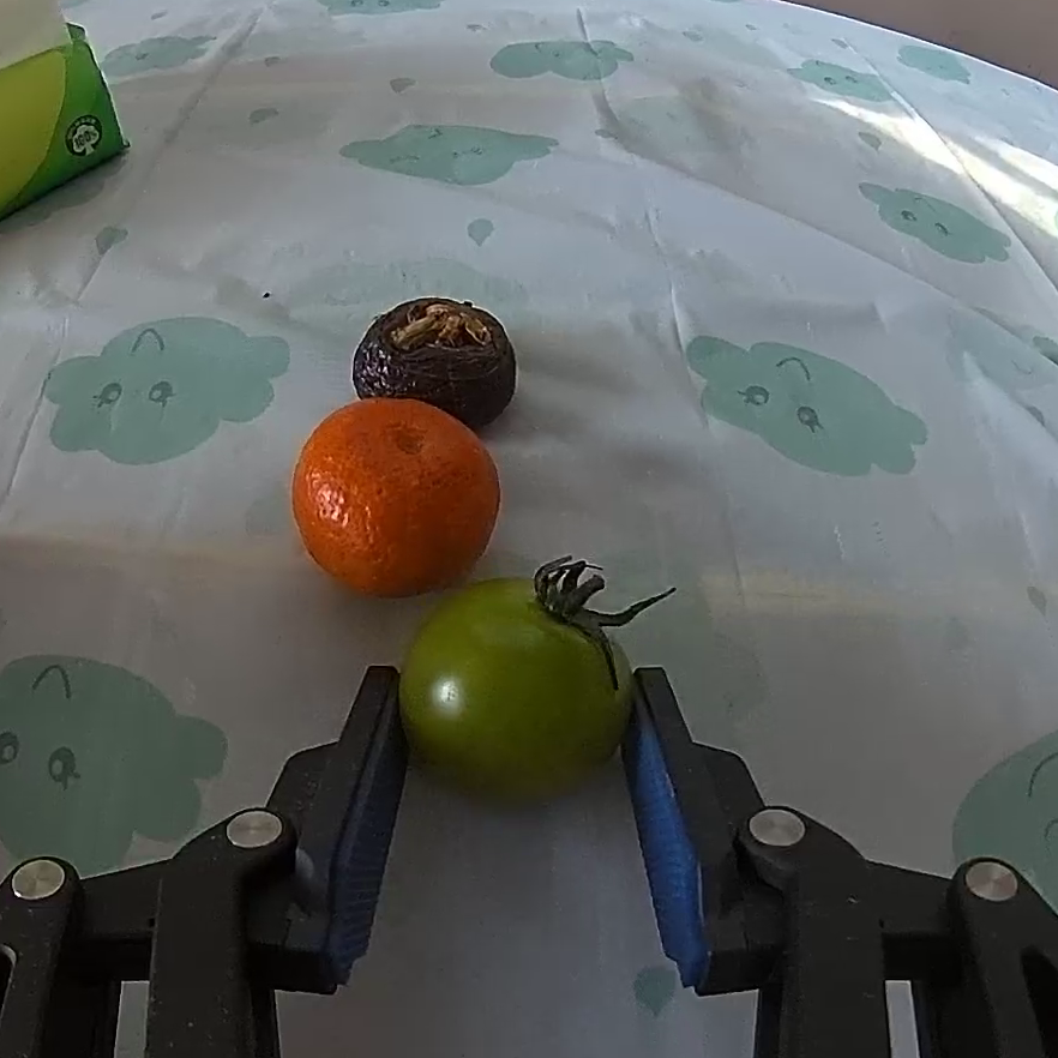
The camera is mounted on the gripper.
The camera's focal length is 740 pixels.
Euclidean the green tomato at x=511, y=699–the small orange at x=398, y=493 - 0.042 metres
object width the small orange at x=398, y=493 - 0.037 metres
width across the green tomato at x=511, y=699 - 0.034 metres
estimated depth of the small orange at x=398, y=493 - 0.123 metres
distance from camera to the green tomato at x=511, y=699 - 0.098 metres
